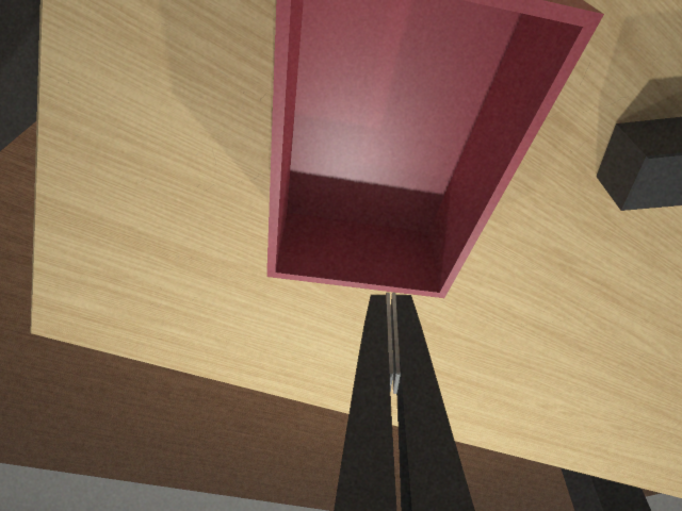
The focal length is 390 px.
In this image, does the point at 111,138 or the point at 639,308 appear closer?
the point at 111,138

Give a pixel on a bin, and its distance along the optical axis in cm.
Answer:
[405, 130], 25.4 cm

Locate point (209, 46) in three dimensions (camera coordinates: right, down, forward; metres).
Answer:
(-0.074, -0.118, 0.225)

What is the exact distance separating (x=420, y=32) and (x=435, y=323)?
28.3 centimetres

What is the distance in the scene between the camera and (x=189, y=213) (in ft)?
1.031

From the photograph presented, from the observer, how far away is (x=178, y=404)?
242.7cm

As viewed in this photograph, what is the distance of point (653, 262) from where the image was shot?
337 mm

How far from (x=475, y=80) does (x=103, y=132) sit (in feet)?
0.787

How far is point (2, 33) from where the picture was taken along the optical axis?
47.5cm

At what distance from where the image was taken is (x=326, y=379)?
0.509m

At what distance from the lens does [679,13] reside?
203 mm

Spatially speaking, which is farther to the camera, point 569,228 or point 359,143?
point 569,228

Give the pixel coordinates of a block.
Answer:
(655,163)

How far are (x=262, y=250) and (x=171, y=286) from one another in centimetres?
10.8

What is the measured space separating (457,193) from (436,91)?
0.220 feet

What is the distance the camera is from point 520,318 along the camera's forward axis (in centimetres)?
40.3

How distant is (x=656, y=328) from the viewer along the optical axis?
40.8cm

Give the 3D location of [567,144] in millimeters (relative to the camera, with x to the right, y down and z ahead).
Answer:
(152, -74, 259)
